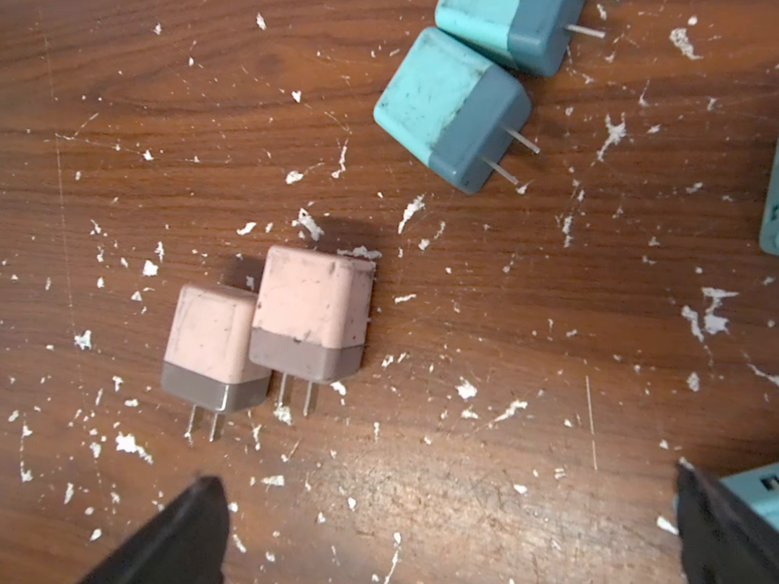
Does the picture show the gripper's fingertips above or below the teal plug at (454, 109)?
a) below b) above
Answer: a) below
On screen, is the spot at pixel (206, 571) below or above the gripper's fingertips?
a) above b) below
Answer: b) below
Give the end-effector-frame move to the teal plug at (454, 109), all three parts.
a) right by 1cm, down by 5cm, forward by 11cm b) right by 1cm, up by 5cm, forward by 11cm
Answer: b) right by 1cm, up by 5cm, forward by 11cm
